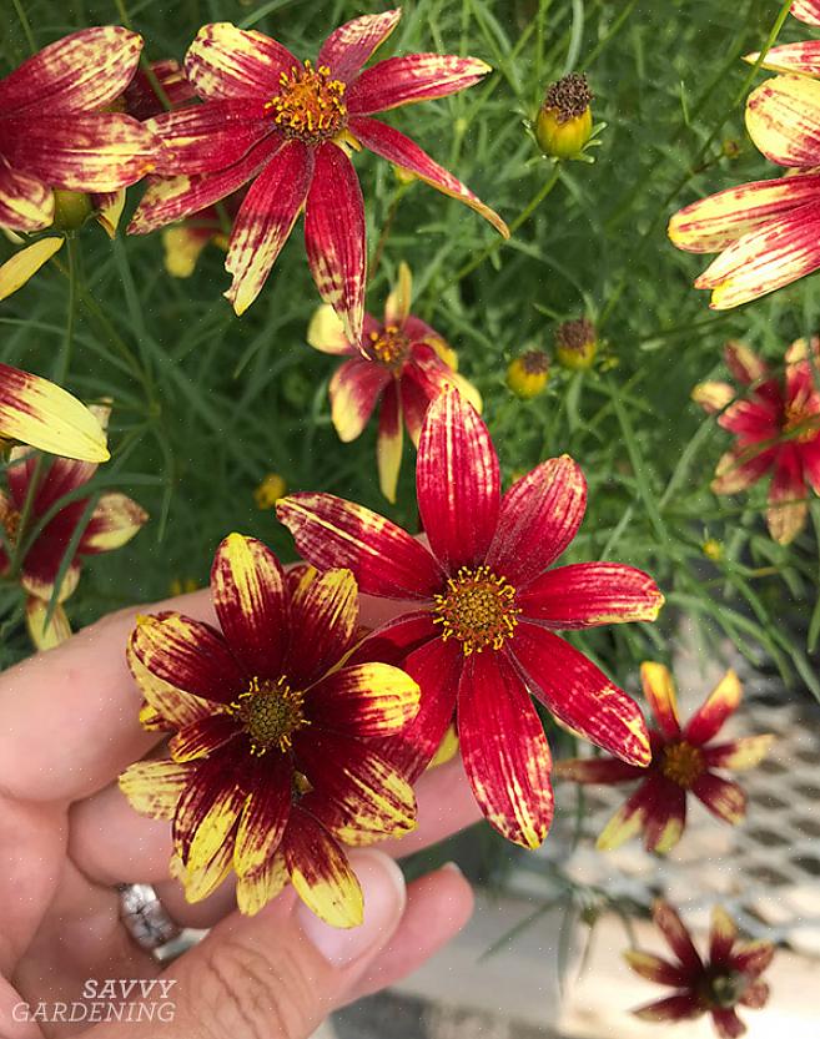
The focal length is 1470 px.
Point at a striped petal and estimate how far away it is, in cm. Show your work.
Position in the image: (337, 237)
Edge pixels: (327, 145), (352, 342)
Apparent span = √((352 − 327)² + (342 − 145)²) = 199 px
True span ≈ 2.1 cm
Distance = focal length × true span ÷ apparent span = 1470 × 2.1 ÷ 199 = 15.5 cm
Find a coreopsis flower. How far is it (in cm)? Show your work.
Position in the image: (487, 611)
Edge pixels: (427, 413), (551, 821)
Apparent span = √((551 − 427)² + (821 − 413)²) = 426 px
True span ≈ 4.6 cm
Distance = focal length × true span ÷ apparent span = 1470 × 4.6 ÷ 426 = 15.9 cm
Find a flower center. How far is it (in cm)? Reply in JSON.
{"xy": [477, 610], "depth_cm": 16.0}
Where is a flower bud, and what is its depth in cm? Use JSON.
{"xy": [566, 117], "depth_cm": 16.6}
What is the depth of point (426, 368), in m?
0.201
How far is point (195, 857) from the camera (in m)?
0.149
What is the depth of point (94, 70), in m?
0.151
